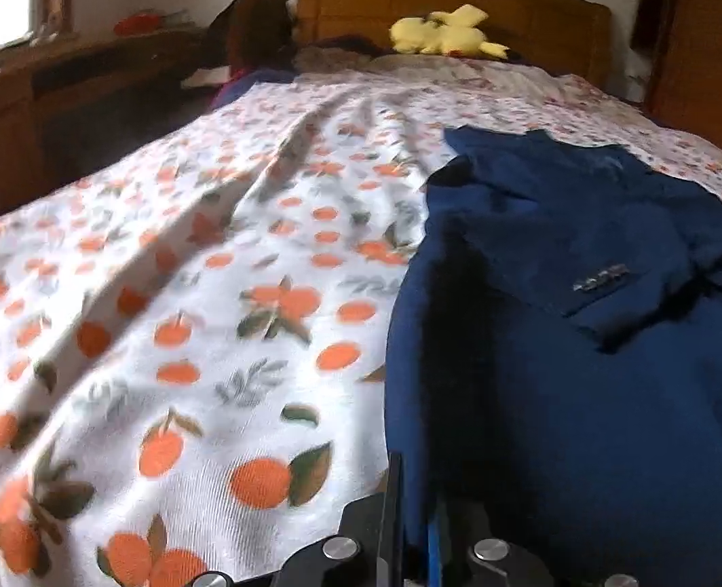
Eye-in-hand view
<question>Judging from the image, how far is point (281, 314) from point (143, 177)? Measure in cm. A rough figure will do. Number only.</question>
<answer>38</answer>
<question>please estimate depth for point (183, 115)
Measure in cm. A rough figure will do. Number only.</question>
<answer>117</answer>
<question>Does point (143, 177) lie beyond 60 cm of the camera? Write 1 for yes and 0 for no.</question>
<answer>0</answer>
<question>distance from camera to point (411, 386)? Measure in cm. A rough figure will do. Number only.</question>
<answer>13</answer>
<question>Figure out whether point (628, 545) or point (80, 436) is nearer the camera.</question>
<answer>point (628, 545)</answer>
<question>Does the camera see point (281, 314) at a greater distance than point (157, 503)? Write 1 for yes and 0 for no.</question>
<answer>1</answer>
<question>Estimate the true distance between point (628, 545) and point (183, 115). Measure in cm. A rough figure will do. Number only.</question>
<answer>143</answer>
